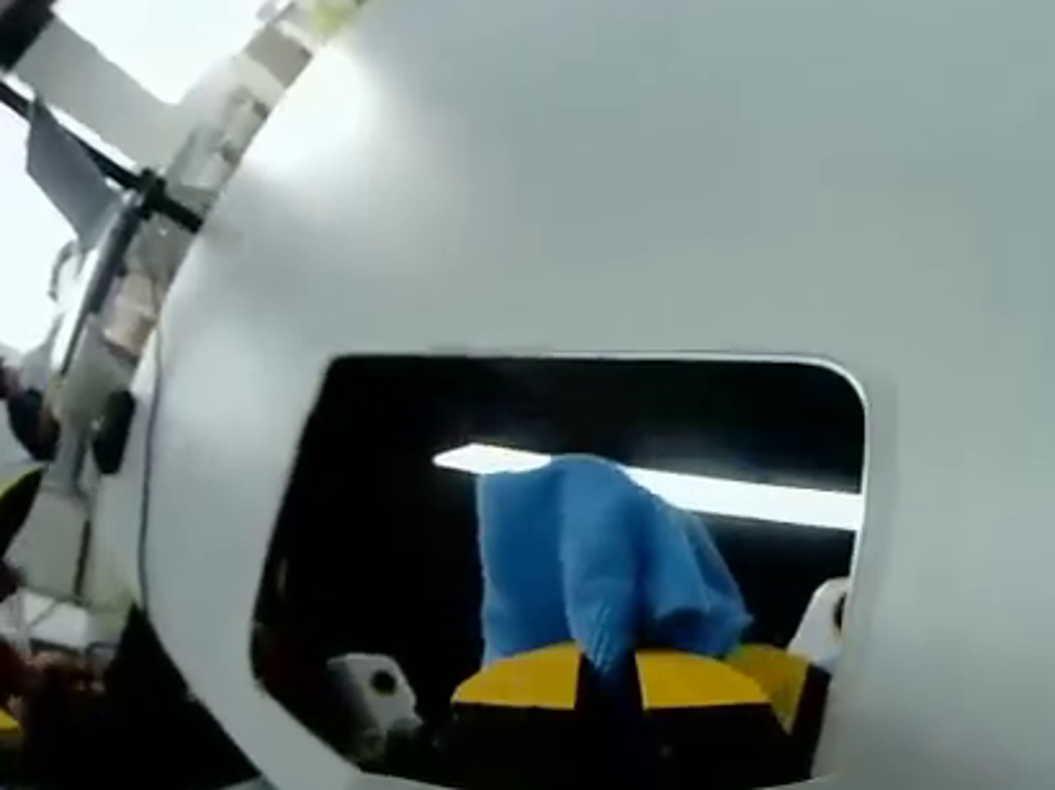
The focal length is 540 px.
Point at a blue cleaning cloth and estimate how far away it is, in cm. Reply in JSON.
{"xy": [595, 564], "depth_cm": 10.8}
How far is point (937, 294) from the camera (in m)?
0.125
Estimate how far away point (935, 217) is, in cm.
13.2
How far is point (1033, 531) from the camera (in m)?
0.094
